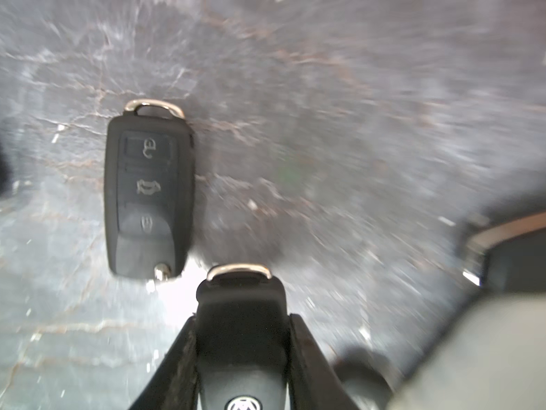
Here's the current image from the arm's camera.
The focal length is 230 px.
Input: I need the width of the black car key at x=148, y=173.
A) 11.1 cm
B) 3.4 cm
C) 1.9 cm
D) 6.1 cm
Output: B
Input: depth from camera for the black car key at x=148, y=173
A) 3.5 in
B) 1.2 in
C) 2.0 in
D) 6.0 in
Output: A
